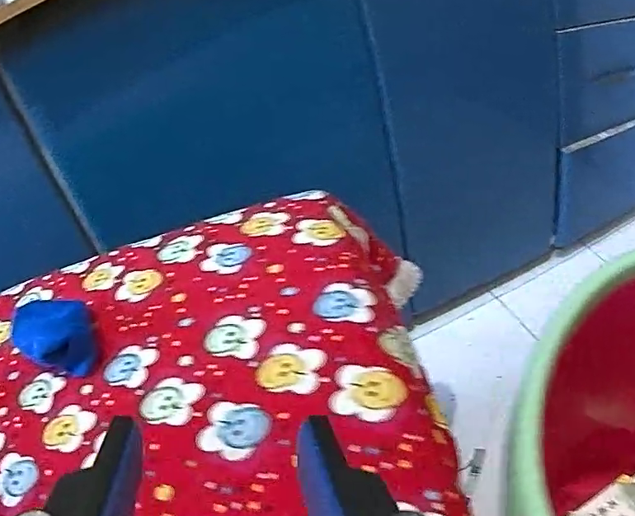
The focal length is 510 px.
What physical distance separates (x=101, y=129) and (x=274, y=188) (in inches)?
10.23

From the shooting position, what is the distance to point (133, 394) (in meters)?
0.291

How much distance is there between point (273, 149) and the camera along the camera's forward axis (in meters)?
0.697

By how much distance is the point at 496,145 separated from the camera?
84.8 centimetres

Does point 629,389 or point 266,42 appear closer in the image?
point 629,389

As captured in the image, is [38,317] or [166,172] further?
[166,172]

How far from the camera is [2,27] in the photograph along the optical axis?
1.514 feet

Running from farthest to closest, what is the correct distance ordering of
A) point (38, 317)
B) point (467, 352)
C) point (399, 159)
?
1. point (467, 352)
2. point (399, 159)
3. point (38, 317)

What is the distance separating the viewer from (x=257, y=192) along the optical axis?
721 millimetres

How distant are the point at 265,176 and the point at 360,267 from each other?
39.5 cm

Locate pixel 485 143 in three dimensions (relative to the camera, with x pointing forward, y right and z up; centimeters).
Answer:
(83.7, 29.8, 19.9)

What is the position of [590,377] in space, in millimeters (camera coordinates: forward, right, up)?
(262, 164, -65)

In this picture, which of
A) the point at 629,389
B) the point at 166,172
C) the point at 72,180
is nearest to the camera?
the point at 629,389

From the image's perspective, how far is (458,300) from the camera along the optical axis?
40.80 inches

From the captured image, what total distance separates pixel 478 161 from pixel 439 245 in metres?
0.172

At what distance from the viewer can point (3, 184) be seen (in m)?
0.566

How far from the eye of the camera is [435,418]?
9.98 inches

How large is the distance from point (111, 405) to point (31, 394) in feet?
0.254

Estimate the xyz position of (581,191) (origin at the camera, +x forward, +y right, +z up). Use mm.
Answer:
(996, 585, 152)

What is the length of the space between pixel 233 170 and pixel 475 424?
587mm

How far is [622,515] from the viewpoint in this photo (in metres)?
0.284

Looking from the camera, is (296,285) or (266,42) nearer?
(296,285)

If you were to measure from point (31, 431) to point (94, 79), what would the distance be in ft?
1.451
